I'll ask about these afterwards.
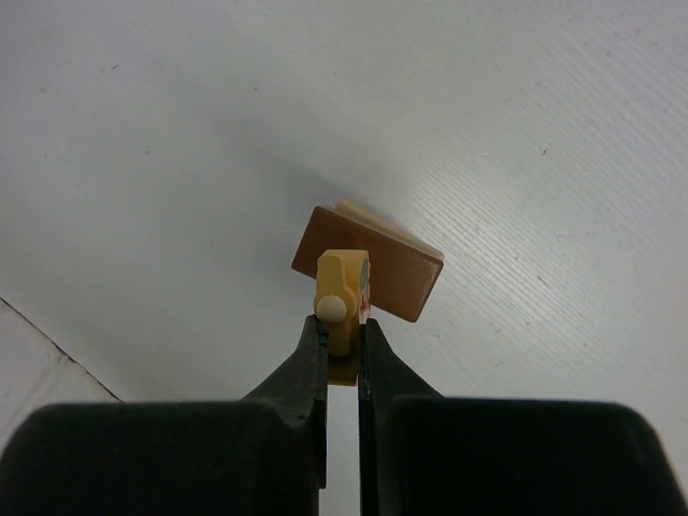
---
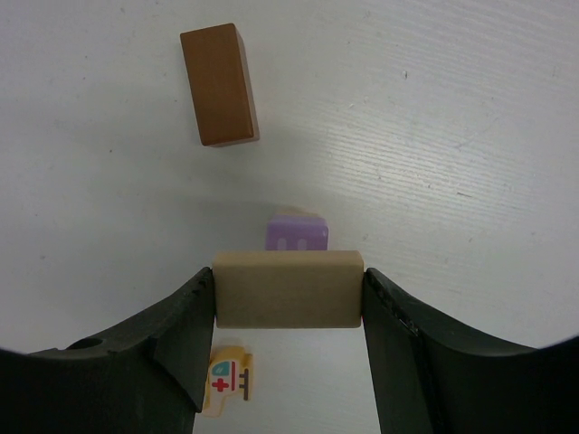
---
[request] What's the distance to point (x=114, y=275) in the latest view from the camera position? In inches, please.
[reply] about 9.4 inches
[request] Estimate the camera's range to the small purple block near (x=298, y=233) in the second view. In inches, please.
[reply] about 7.3 inches
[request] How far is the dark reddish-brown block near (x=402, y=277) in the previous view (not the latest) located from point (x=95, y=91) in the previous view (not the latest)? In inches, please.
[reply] about 10.1 inches
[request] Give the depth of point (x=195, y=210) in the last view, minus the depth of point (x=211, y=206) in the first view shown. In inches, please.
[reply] -2.4 inches
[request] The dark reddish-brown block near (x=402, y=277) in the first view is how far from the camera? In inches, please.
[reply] about 7.1 inches
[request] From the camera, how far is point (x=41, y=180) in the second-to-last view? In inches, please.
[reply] about 11.9 inches
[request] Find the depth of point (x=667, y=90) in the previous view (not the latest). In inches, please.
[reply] about 9.8 inches
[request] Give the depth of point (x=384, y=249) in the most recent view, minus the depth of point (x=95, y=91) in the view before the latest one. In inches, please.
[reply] -2.3 inches
